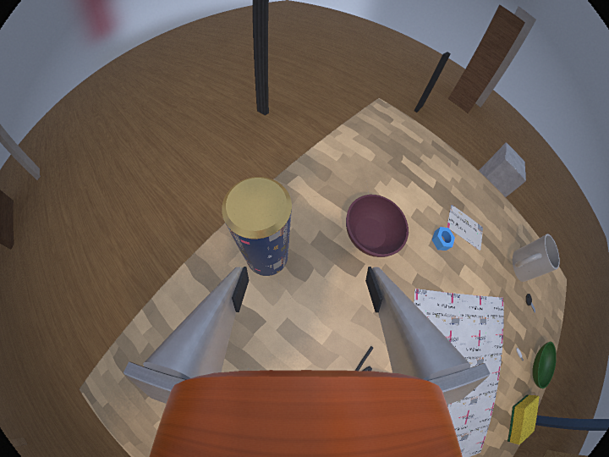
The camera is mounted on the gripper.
1. Could you estimate how far the can at 260,222 is from the camera in millimeters?
155 millimeters
2. please estimate depth for the mug at 541,256
Report lengths in millimeters.
241 millimeters
3. what depth is the nut at 446,236 at
Report lengths in millimeters.
313 millimeters
4. Tell me the distance from the viewpoint to the card at 465,227. Report lengths in millimeters.
332 millimeters
5. Depth of the point at 170,68 from the viewer in millimeters?
1594 millimeters
6. What's the range from the camera to the point at 119,323 in millimeters?
730 millimeters
7. Between the point at 142,259 and the nut at 446,236, what's the distance in millimeters?
1141 millimeters
